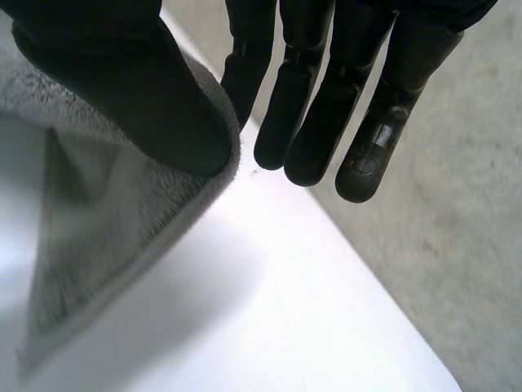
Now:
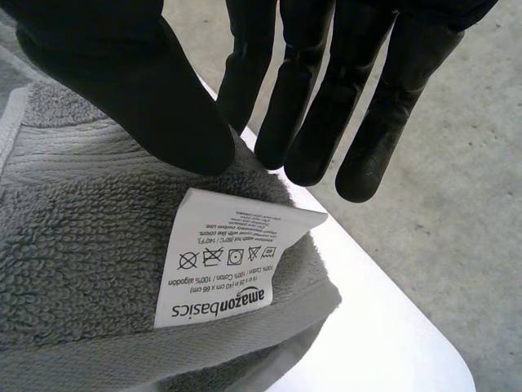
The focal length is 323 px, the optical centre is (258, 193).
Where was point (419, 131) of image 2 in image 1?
[439, 145]
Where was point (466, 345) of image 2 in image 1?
[465, 374]
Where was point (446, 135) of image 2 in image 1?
[467, 153]
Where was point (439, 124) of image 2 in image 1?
[460, 140]
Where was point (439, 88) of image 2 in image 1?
[463, 102]
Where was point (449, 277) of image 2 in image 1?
[453, 301]
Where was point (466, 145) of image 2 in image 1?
[488, 165]
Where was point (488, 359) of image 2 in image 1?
[487, 391]
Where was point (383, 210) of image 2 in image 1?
[391, 224]
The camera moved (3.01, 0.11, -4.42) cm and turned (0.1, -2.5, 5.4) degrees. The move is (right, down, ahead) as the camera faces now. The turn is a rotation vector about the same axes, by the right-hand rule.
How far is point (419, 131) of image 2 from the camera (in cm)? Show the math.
Match in image 1: (439, 145)
Lens distortion: small
Corrected for the turn = (439, 145) rotated by (-0.1, 2.5, -5.4) degrees = (452, 126)
Shift in x = 452 - 419 = 33 px
Pixels from centre = 452 - 258 = 194 px
Depth = (focal length × move right - pixels from centre × move ahead) / shift = (323 × 3.01 - 194 × (-4.42)) / 33 = (972.23 - (-857.48)) / 33 = 1829.71 / 33 = 55.4 cm
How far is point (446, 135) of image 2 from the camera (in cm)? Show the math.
Match in image 1: (467, 153)
Lens distortion: small
Corrected for the turn = (467, 153) rotated by (-0.1, 2.5, -5.4) degrees = (483, 132)
Shift in x = 483 - 446 = 37 px
Pixels from centre = 483 - 258 = 225 px
Depth = (focal length × move right - pixels from centre × move ahead) / shift = (323 × 3.01 - 225 × (-4.42)) / 37 = (972.23 - (-994.5)) / 37 = 1966.73 / 37 = 53.2 cm
